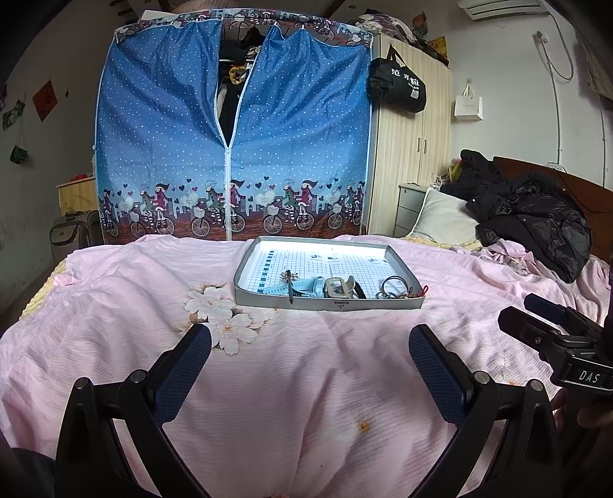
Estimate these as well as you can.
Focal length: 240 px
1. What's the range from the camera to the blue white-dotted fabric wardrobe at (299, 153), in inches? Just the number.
42.1
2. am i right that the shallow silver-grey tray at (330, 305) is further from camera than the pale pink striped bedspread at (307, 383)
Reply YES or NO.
YES.
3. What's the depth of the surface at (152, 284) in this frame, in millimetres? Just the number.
368
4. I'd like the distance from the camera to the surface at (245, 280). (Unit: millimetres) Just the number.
451
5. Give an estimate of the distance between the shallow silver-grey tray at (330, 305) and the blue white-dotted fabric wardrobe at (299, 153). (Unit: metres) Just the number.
0.905
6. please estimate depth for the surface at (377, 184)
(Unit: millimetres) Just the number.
1354
